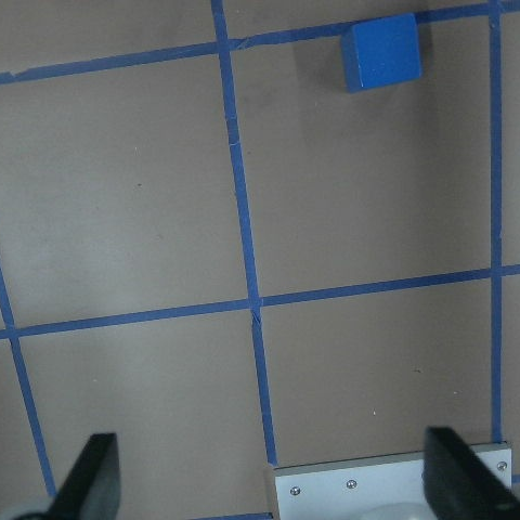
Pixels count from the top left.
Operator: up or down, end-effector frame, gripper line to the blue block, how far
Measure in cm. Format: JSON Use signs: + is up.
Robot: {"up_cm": 19.3}
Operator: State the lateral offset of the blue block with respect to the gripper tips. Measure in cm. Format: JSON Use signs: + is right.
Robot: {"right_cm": 10.7}
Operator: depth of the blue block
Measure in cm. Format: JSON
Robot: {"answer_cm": 39.8}
